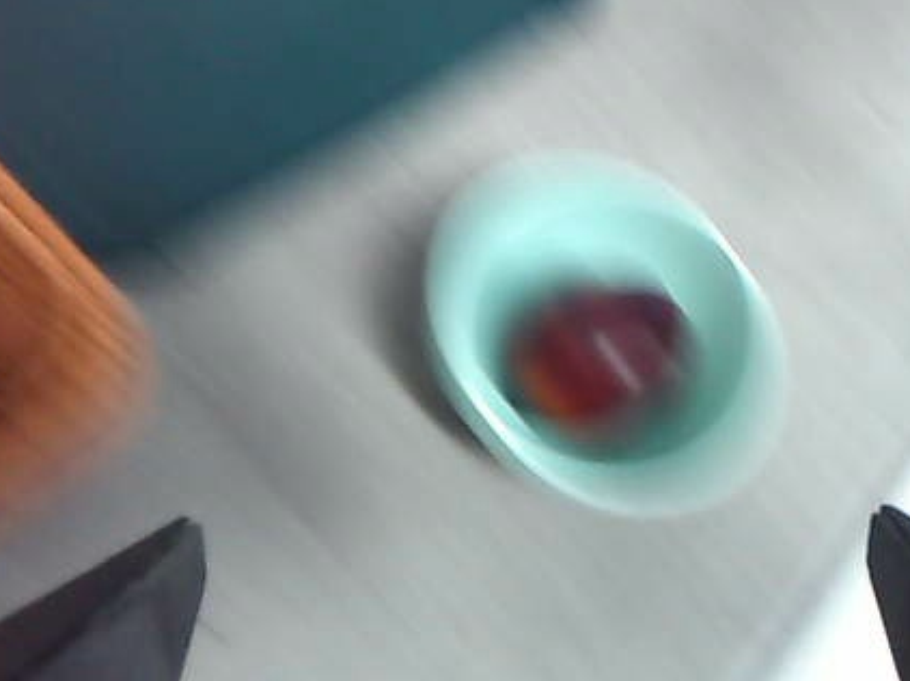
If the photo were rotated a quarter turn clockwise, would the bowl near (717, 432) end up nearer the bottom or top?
Bottom.

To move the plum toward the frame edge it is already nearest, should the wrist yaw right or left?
Left.

